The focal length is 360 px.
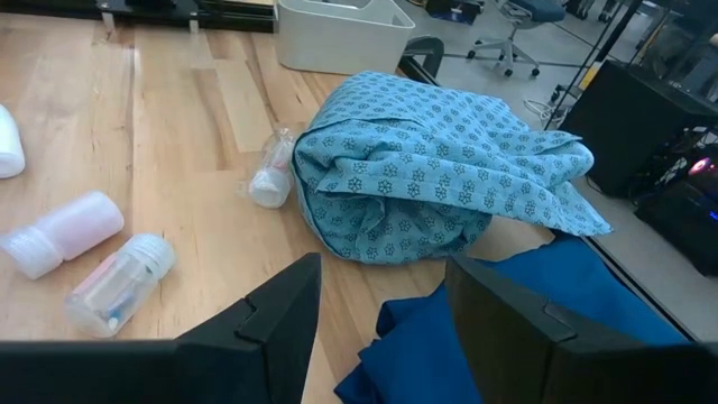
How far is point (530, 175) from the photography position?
278 millimetres

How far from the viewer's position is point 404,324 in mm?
217

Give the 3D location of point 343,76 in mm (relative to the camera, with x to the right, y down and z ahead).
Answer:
(-19, -190, 545)

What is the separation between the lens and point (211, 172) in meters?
0.334

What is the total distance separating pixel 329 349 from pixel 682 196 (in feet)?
7.495

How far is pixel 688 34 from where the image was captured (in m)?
2.381

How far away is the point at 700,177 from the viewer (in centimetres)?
178.8

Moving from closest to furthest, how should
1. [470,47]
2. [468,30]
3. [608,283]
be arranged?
[608,283], [470,47], [468,30]

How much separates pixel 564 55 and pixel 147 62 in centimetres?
444.8

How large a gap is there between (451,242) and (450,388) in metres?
0.127

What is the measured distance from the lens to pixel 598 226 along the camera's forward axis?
0.310 m

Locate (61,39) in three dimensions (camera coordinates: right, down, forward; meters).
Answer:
(-0.356, -0.199, 0.437)

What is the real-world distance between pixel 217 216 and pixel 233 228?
0.019 meters

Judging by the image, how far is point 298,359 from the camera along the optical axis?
0.080 metres

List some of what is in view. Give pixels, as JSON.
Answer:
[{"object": "clear-wrapped roll", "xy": [270, 173]}]

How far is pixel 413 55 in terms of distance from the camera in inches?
23.85

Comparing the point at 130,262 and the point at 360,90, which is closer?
the point at 130,262

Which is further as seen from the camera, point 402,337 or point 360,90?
point 360,90
